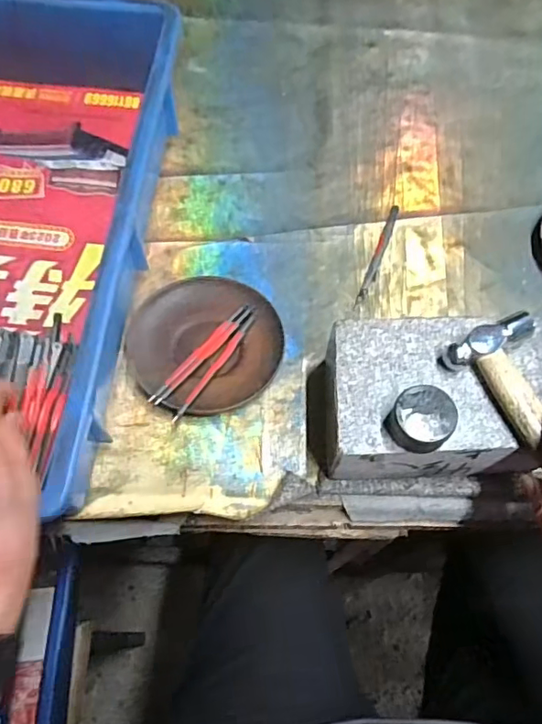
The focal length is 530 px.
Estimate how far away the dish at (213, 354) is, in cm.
40.7
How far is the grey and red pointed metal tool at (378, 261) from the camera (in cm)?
44.7
